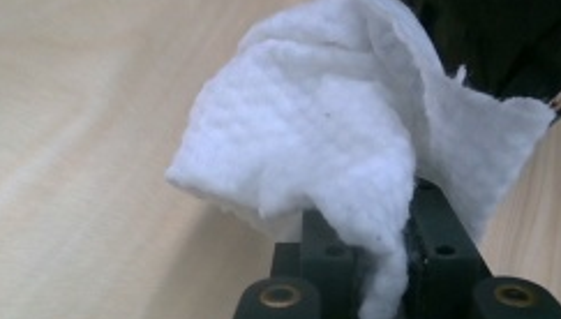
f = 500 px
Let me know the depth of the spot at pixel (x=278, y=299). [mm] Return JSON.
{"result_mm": 71}
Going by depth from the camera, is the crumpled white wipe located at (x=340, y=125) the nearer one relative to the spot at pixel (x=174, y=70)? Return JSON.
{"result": true}
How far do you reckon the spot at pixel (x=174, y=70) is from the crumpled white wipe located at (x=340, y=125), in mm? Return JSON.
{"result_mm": 84}
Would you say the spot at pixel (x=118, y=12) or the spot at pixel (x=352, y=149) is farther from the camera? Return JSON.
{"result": "spot at pixel (x=118, y=12)"}
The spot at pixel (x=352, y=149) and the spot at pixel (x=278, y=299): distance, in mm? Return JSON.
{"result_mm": 31}
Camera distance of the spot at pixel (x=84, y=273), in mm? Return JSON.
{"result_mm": 121}
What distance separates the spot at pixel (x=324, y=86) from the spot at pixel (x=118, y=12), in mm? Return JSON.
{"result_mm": 94}
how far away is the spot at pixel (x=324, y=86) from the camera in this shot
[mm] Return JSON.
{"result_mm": 95}
